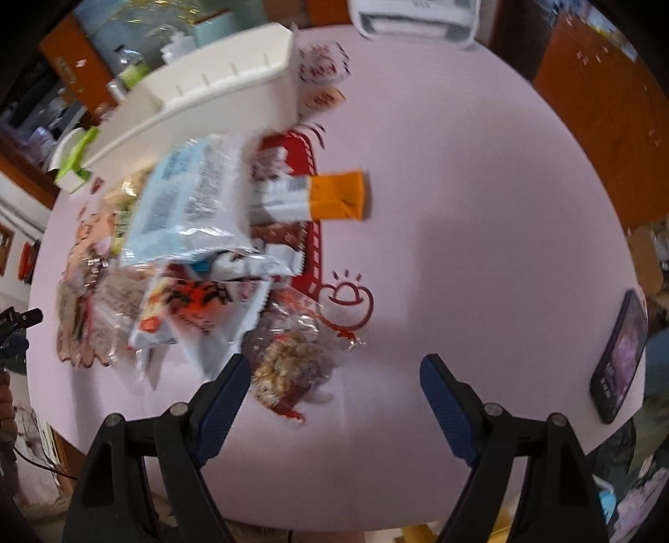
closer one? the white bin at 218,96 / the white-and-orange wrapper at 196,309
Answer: white-and-orange wrapper
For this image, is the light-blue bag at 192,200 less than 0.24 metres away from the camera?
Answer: yes
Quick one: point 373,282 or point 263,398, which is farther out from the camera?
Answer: point 373,282
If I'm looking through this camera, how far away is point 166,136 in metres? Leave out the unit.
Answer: 0.204
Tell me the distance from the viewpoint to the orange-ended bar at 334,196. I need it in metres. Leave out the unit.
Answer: 0.197
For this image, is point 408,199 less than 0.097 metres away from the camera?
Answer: no
